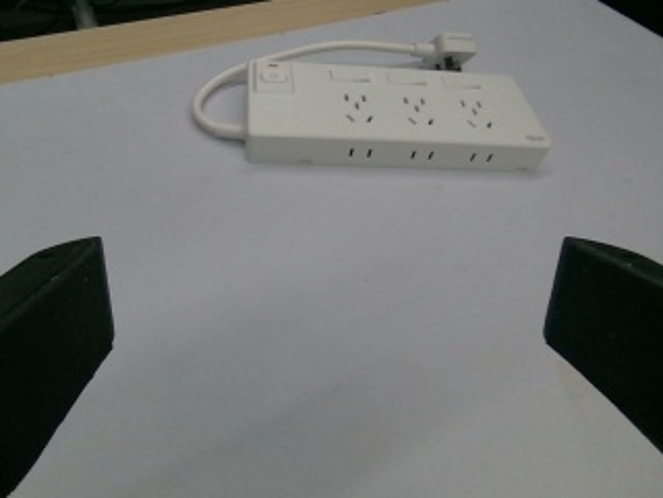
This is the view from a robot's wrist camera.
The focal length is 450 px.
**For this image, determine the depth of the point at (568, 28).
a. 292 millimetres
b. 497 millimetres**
b

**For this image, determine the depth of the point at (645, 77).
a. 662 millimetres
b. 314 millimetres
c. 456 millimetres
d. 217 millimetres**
c

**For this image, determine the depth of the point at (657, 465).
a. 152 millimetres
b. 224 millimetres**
b

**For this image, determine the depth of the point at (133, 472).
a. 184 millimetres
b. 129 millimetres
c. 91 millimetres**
a

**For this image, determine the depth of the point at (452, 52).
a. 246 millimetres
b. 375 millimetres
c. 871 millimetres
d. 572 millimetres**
b

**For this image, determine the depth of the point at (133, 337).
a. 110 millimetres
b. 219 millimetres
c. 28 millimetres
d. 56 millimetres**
b

